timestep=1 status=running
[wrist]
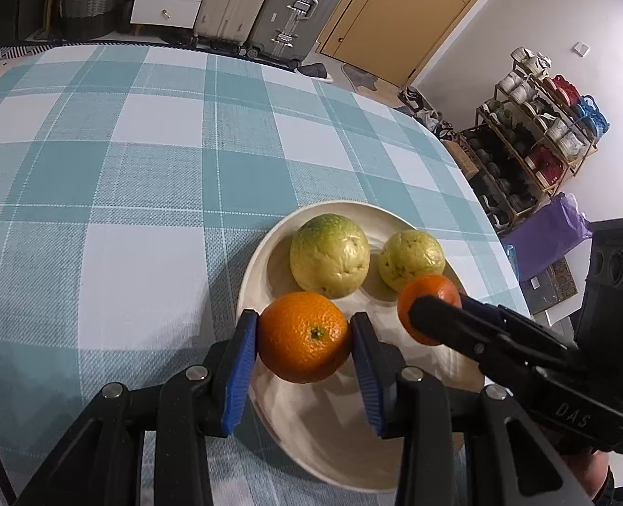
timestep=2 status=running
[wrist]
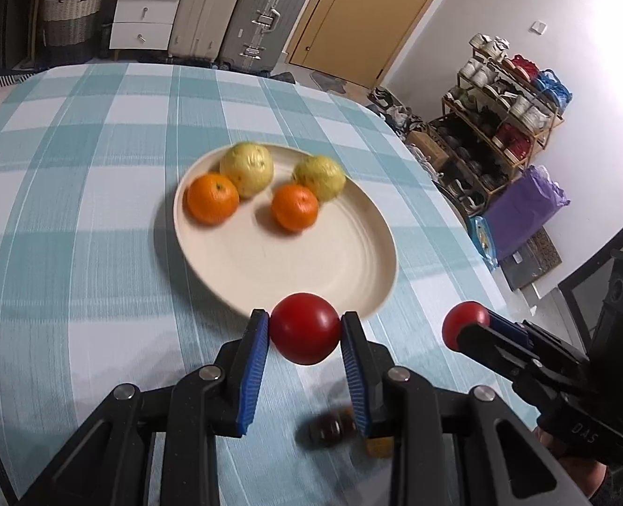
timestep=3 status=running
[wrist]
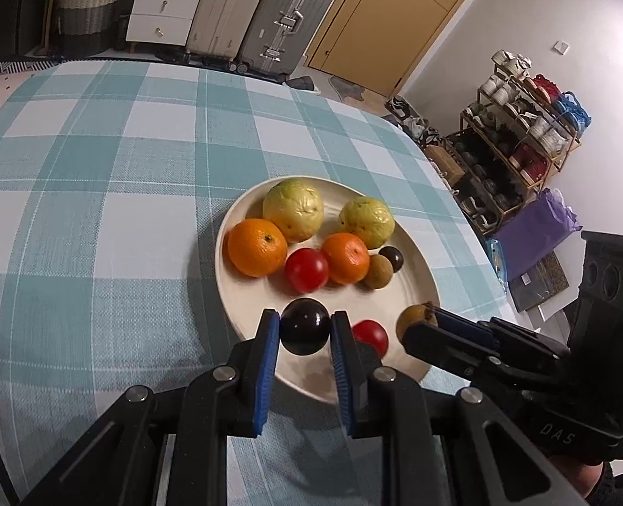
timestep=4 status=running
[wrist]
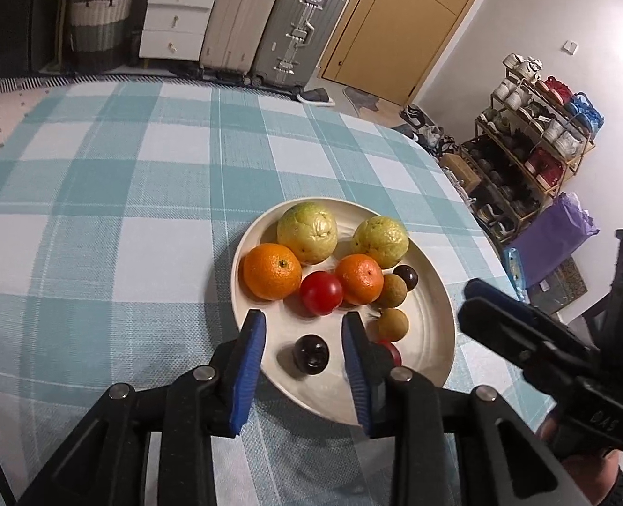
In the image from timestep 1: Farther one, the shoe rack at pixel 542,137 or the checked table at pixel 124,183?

shoe rack

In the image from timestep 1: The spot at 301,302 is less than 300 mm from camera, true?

Yes

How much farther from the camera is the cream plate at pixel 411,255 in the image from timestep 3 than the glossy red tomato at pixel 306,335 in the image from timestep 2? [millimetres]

156

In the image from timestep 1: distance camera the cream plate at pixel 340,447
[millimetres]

136

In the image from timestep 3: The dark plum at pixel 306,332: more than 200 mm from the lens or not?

No

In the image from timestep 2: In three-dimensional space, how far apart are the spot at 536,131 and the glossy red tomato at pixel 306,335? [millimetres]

1645

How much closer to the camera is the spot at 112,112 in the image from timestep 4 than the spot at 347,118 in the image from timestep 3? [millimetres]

185

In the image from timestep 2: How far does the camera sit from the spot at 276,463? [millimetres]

143

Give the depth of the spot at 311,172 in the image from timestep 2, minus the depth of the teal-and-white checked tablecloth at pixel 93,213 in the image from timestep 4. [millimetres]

65

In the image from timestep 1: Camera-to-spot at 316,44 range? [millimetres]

1689

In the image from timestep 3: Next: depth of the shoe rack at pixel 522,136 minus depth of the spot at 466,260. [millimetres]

862

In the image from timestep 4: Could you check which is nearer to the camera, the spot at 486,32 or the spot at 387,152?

spot at 387,152

